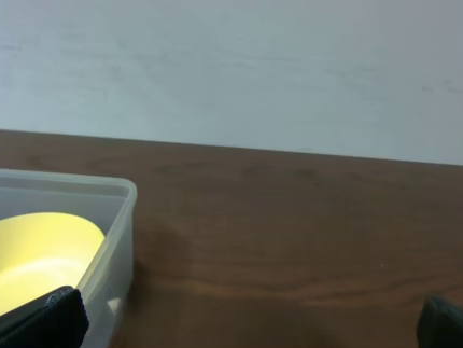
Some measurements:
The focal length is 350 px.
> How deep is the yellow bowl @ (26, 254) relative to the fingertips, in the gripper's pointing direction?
168 mm
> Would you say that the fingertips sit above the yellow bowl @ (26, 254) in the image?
no
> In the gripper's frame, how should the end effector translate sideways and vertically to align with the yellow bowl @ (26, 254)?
184 mm left and 95 mm down
